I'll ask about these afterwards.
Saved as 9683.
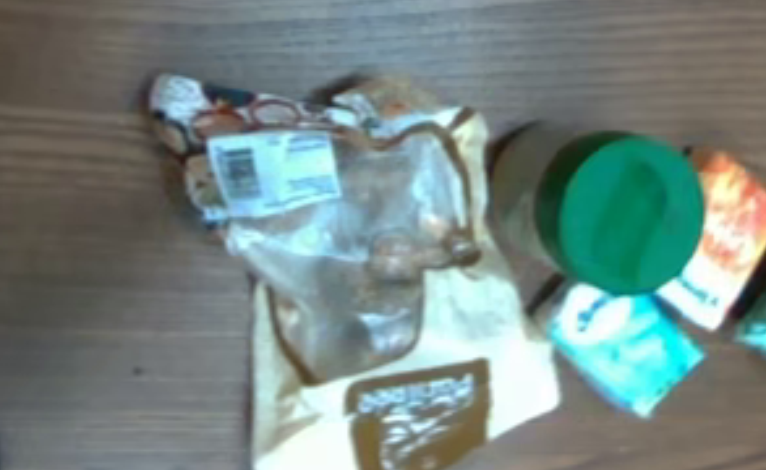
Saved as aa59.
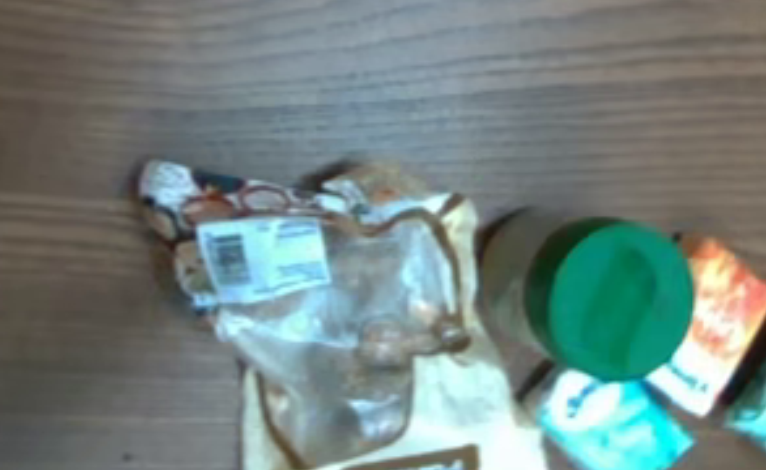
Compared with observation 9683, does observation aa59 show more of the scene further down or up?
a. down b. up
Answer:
b. up
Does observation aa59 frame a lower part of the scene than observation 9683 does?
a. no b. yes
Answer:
a. no
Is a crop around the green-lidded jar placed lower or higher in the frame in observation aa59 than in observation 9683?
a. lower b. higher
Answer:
a. lower
